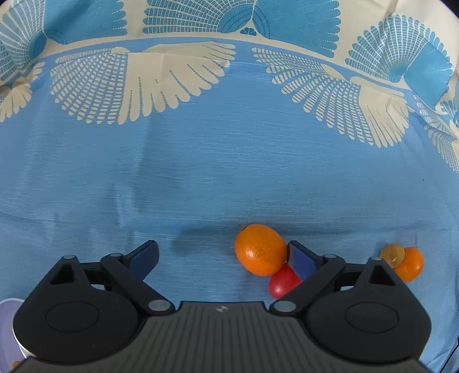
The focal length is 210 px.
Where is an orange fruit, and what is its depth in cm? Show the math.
Location: (260, 249)
Edges: (244, 266), (277, 233)
Size in the image = √((277 - 244)² + (266 - 233)²) = 47 px
Physical size ≈ 3.4 cm
Depth = focal length × physical size / size in the image = 210 × 3.4 / 47 = 15.2 cm
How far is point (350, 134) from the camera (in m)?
0.207
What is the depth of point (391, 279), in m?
0.066
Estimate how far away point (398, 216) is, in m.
0.179
